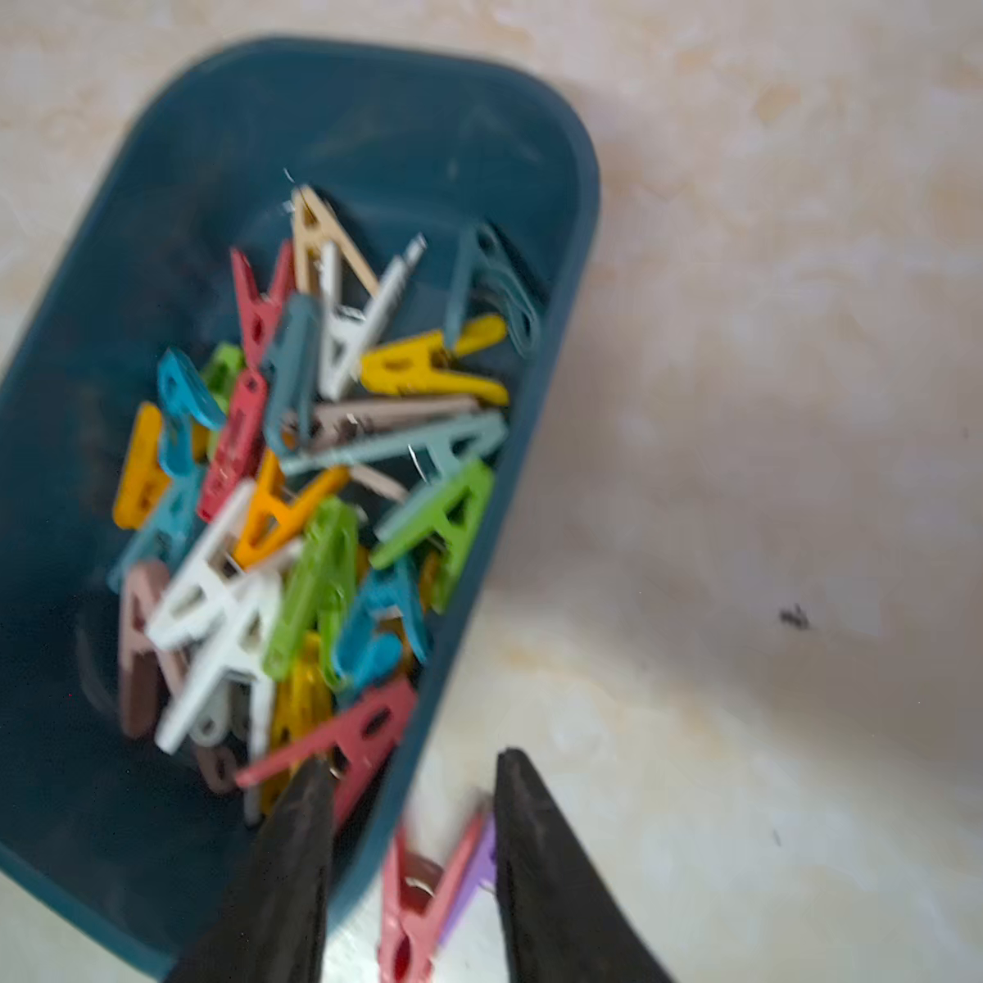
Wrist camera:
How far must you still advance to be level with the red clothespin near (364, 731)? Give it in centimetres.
Estimated 5.4 cm.
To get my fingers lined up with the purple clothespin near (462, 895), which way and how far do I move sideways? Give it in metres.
0.013 m to the right, roughly.
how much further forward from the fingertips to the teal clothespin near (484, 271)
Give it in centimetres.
Roughly 16.5 cm.
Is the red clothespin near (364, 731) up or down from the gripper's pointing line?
The gripper should go down.
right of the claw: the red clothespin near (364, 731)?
no
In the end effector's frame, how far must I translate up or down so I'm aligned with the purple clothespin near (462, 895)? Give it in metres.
It's 0.090 m down.
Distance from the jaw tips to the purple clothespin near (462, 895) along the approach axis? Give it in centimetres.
That'd be 3.4 cm.
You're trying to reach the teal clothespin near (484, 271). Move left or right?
Right, that's it.
